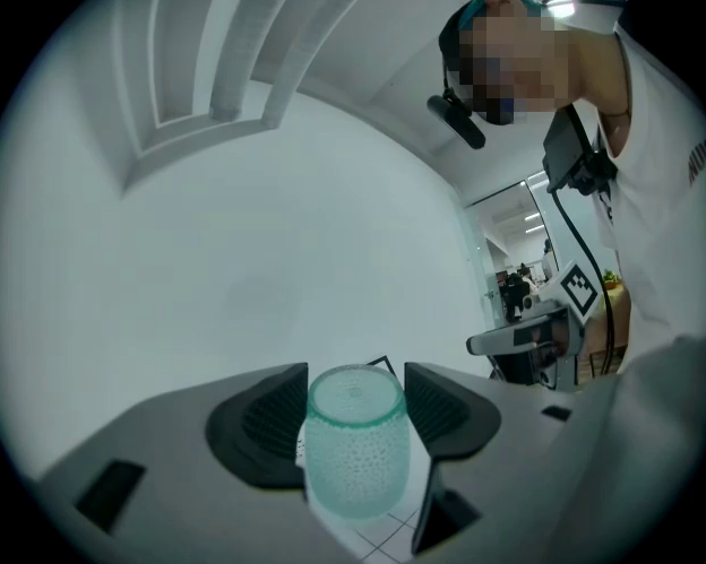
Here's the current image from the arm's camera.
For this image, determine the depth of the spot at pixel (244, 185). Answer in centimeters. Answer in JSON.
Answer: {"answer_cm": 48.3}
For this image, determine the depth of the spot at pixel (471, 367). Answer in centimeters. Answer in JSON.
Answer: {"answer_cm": 99.5}
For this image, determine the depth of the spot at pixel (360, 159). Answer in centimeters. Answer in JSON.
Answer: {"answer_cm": 89.0}
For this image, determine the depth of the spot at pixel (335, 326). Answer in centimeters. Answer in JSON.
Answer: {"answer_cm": 55.4}
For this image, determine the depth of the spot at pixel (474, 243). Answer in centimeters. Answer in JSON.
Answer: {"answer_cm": 145.0}
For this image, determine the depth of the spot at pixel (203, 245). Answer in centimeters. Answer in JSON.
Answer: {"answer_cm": 37.6}
